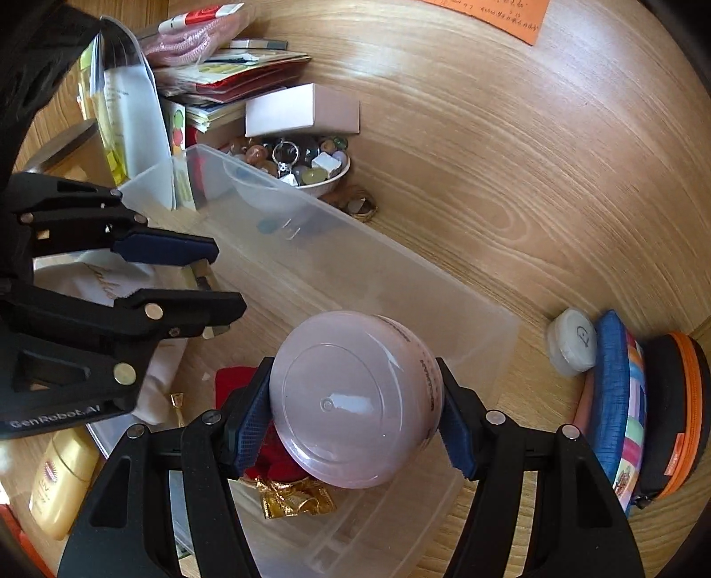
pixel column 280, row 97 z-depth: 16 centimeters
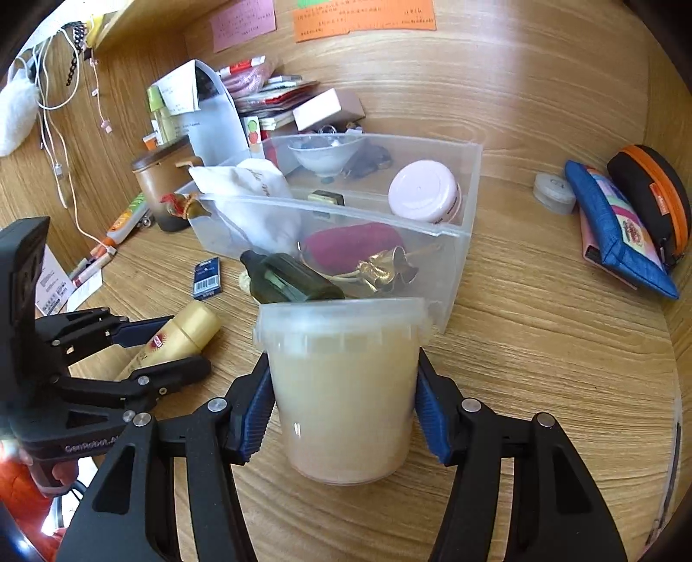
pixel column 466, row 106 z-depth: 27 centimeters
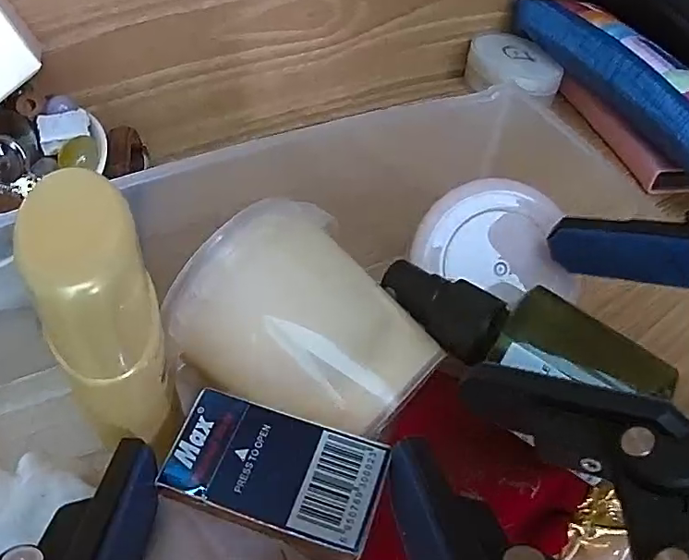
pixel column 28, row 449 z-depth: 17 centimeters
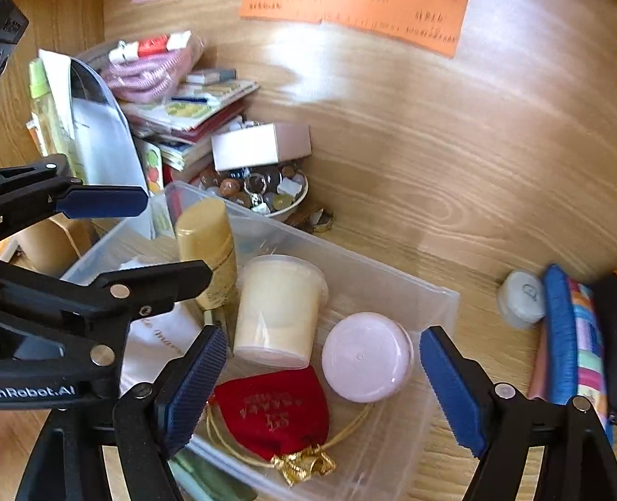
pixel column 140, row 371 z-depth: 14 centimeters
